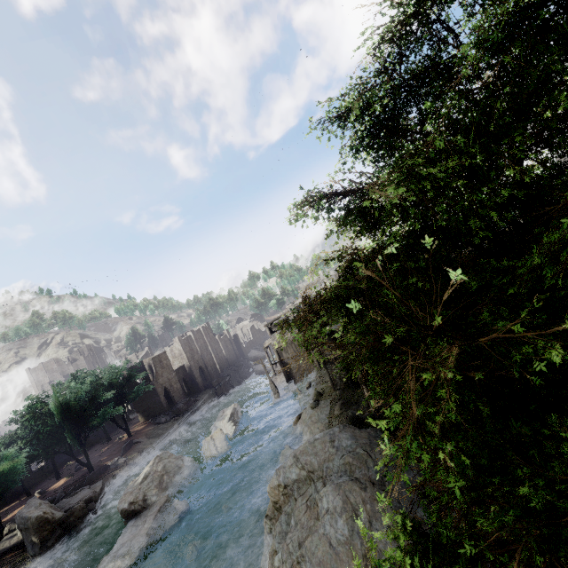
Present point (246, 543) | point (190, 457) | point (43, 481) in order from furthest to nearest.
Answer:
point (43, 481) → point (190, 457) → point (246, 543)

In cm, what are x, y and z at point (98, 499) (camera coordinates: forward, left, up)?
(2909, 1905, -2205)

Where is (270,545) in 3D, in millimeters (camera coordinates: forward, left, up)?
(14891, 721, -13704)

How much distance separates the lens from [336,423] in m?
22.2

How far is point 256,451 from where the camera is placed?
91.0 ft

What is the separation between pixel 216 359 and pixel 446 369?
234ft

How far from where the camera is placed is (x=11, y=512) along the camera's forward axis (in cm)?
3322

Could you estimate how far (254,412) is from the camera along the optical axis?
128 feet

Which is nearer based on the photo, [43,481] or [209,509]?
[209,509]

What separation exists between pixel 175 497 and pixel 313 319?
27345 mm

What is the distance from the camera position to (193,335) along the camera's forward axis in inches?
2574

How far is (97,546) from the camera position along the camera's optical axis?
23.0 meters

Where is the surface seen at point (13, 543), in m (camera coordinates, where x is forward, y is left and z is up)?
(24.81, 23.61, -22.68)

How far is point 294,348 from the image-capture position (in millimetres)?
43500

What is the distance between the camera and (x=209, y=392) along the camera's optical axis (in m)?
58.8

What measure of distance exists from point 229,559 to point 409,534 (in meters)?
19.4

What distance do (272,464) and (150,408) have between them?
118 feet

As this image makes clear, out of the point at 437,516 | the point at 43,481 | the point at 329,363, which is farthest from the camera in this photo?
the point at 43,481

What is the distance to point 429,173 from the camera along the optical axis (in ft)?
14.9

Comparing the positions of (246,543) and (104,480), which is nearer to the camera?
(246,543)

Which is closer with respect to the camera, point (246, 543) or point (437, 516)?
point (437, 516)

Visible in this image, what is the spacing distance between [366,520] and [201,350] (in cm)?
5973

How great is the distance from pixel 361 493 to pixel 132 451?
3944 centimetres
